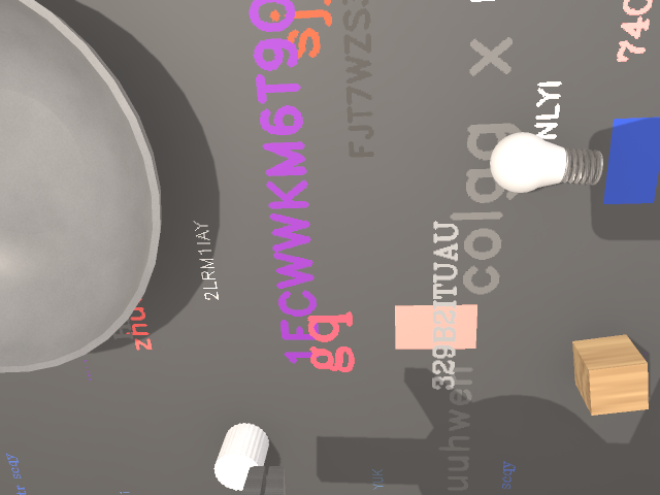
lateral/vertical alignment correction for the bulb
A. 9.3 centimeters to the right and 5.2 centimeters down
B. 9.3 centimeters to the left and 5.2 centimeters down
C. 9.3 centimeters to the left and 5.2 centimeters up
D. 9.3 centimeters to the right and 5.2 centimeters up
D. 9.3 centimeters to the right and 5.2 centimeters up
The cube — how far ahead of the fingertips along the approach axis?
A. 6.2 centimeters
B. 9.5 centimeters
C. 2.6 centimeters
D. 4.0 centimeters
B. 9.5 centimeters
Determine the axial distance between the fingertips and the bulb.
A. 7.0 centimeters
B. 10.3 centimeters
C. 15.1 centimeters
B. 10.3 centimeters
which way to nudge the arm for the cap, left or right
A. left
B. right
A. left
Looking at this frame, how far are the fingertips from the spot at pixel [296, 23]?
A. 16.6 centimeters
B. 25.0 centimeters
C. 11.0 centimeters
A. 16.6 centimeters
Left or right: where is the cube relative to the jaws?
A. right
B. left
A. right
In this picture, the spot at pixel [592, 422] is left of the gripper or right?
A. left
B. right
B. right
